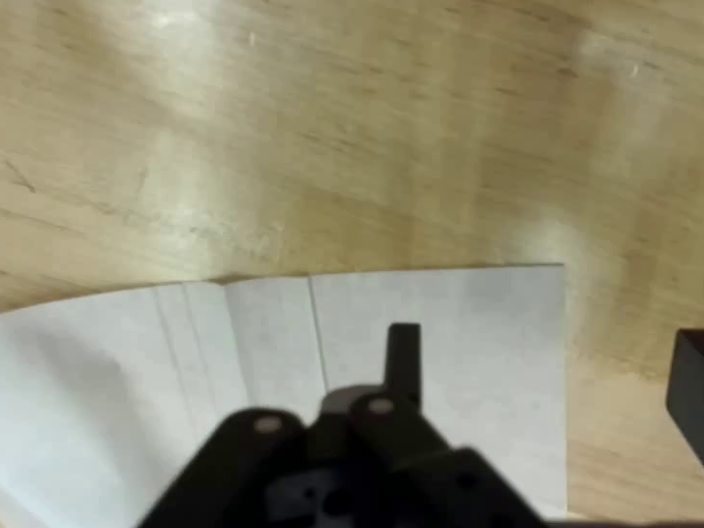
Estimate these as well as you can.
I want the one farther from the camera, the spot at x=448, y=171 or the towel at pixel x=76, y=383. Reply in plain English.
Depth comparison of the spot at x=448, y=171 and the towel at pixel x=76, y=383: the farther is the towel at pixel x=76, y=383.

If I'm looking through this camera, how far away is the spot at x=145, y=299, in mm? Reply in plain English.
Relative to the camera, the spot at x=145, y=299 sits at a depth of 216 millimeters.

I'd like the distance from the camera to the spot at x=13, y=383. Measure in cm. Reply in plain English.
The spot at x=13, y=383 appears at a camera distance of 22.2 centimeters.

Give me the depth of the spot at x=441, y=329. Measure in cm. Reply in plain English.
The z-distance from the camera to the spot at x=441, y=329 is 20.4 centimeters.

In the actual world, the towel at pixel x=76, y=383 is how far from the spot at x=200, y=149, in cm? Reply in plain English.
The towel at pixel x=76, y=383 and the spot at x=200, y=149 are 8.4 centimeters apart.

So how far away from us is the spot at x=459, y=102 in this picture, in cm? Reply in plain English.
The depth of the spot at x=459, y=102 is 18.0 centimeters.

